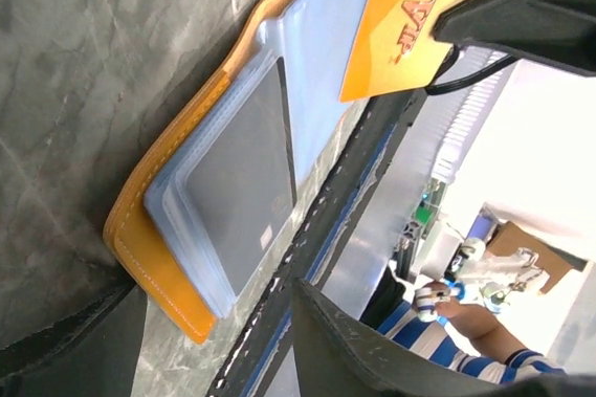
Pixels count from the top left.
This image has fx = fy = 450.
Prompt: Side offset from my fingertips to the orange credit card in m? Roughly is fine.
Response: 0.08 right

Prompt: Distance from the jaw tips to the orange credit card along the approach axis in m? Roughly is fine.
Response: 0.12

